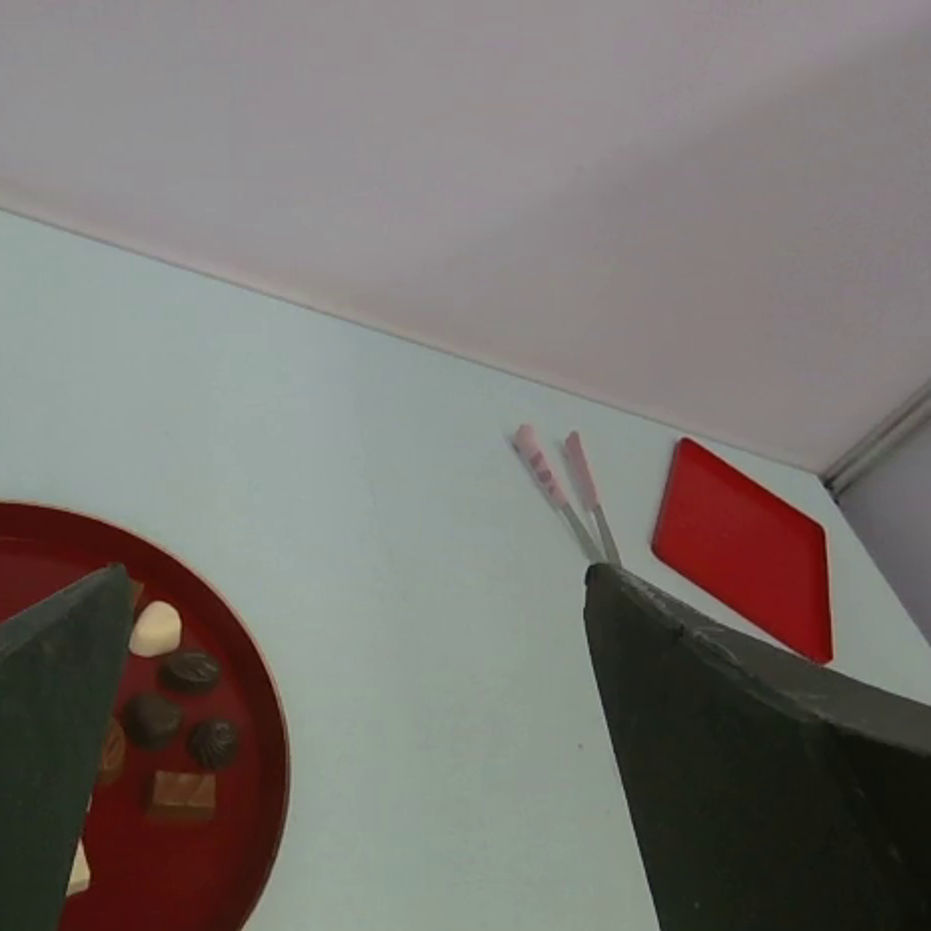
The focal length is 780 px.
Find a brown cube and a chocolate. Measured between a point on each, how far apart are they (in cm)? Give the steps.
Brown cube: pixel (178, 794), depth ~ 39.9 cm
Chocolate: pixel (212, 740), depth ~ 42.8 cm
Offset in the image plane ~ 2.2 cm
Depth offset = 42.8 - 39.9 = 2.9 cm
Total distance = sqrt(offset in the image plane**2 + depth offset**2) = sqrt(2.2**2 + 2.9**2) = 3.6 cm
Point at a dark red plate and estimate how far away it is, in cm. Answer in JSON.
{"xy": [178, 888], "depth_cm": 38.3}
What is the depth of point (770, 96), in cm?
70.7
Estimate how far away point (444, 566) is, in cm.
62.5
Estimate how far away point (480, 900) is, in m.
0.447
